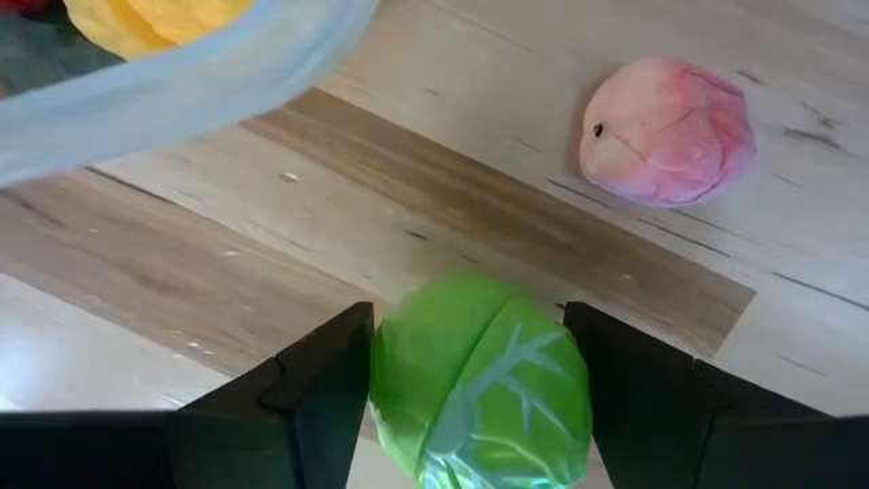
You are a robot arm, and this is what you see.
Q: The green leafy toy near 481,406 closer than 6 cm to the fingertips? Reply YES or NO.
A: YES.
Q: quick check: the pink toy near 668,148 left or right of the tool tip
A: I'm going with right.
